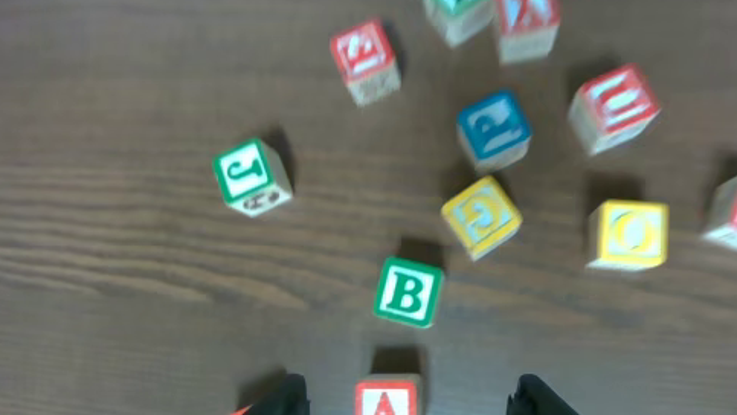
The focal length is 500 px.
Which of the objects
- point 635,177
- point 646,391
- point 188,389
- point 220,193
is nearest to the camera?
point 646,391

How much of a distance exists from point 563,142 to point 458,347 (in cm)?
13.0

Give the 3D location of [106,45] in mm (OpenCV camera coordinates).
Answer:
(-181, -112, 360)

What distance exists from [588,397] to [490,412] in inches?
2.02

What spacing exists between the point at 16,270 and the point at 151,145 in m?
0.12

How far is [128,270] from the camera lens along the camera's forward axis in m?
0.32

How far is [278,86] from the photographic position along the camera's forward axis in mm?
324

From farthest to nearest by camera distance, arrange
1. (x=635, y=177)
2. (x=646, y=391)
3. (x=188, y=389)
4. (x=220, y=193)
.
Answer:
(x=220, y=193) > (x=188, y=389) > (x=635, y=177) > (x=646, y=391)

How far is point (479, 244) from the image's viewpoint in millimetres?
245

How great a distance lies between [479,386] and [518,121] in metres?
0.14

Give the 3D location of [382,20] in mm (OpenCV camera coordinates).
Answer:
(9, -118, 318)

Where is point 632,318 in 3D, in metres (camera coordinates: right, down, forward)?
(0.139, 0.058, 0.249)

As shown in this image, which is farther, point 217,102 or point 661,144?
point 217,102

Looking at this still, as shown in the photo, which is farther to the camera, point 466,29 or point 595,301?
point 466,29

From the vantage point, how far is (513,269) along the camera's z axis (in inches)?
10.55

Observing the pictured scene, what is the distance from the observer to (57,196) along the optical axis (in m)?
0.34

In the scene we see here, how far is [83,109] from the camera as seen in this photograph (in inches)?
13.87

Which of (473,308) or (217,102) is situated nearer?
(473,308)

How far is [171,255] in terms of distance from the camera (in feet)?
1.03

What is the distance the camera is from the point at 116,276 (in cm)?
31.9

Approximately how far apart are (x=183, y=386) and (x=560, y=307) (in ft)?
0.72

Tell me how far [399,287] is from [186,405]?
149 millimetres

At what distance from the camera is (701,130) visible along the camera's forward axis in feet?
0.86
